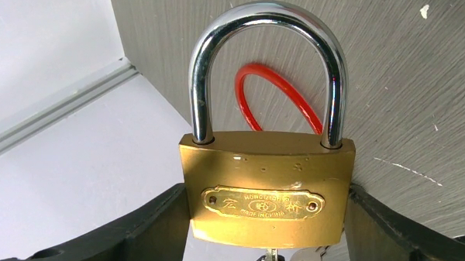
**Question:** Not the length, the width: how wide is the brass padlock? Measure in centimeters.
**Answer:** 5.4 cm

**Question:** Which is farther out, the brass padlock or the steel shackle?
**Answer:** the brass padlock

